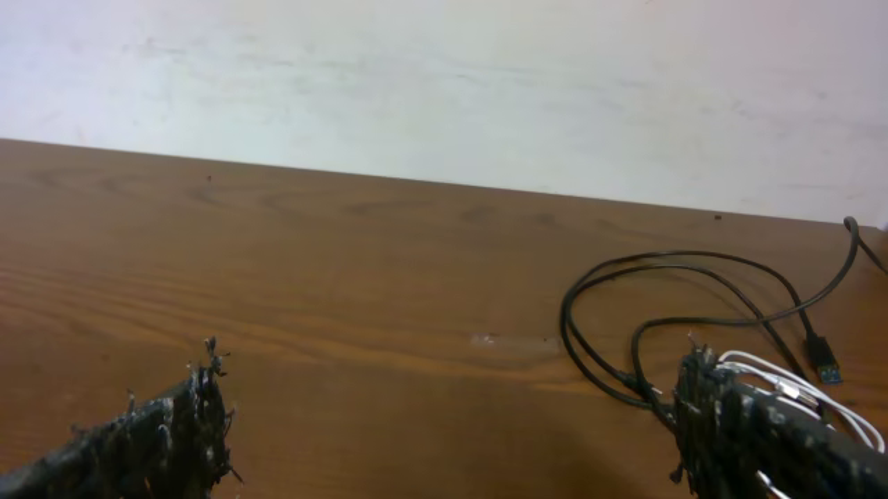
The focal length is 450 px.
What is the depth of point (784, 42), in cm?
49.1
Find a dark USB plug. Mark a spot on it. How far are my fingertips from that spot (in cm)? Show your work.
Where the fingertips would meet: pixel (439, 412), depth ≈ 9.5 cm
Dark USB plug: pixel (822, 358), depth ≈ 35.3 cm
Ahead = object depth − fingertip depth = 35.3 − 9.5 = 25.8 cm
Right of the fingertips ≈ 30.3 cm
Down from the fingertips ≈ 5.3 cm
Distance = √(ahead² + right² + down²) = √(25.8² + 30.3² + 5.3²) = 40.1 cm
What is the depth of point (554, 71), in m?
0.527
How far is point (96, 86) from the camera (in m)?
0.586
